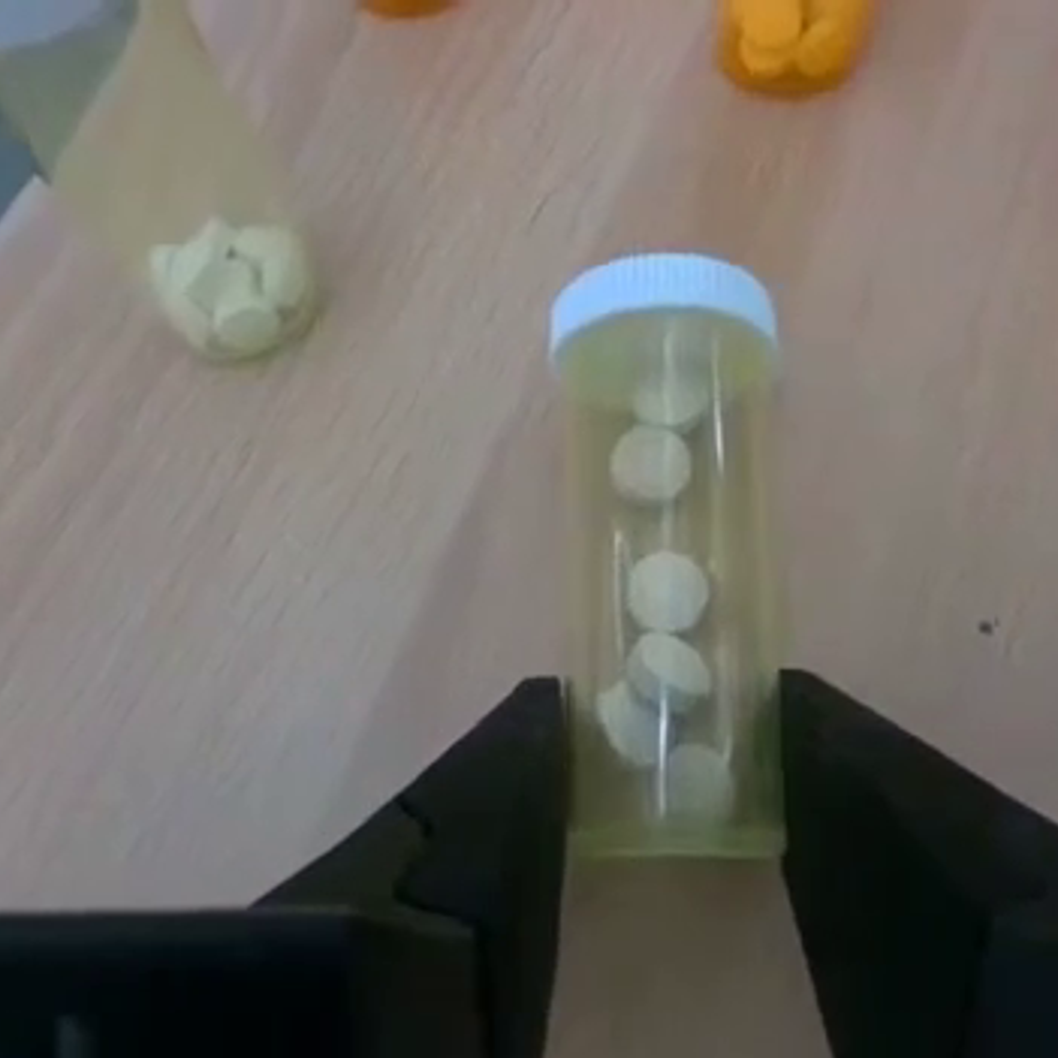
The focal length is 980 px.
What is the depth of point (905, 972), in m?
0.07
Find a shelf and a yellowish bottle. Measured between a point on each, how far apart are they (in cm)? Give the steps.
Shelf: at (1044, 544), depth ≈ 11.6 cm
Yellowish bottle: at (658, 574), depth ≈ 11.2 cm
Offset in the image plane ≈ 4.7 cm
Depth offset = 11.6 - 11.2 = 0.4 cm
Distance = √(offset in the image plane² + depth offset²) = √(4.7² + 0.4²) = 4.7 cm
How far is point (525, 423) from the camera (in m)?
0.13
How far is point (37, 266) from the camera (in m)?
0.14
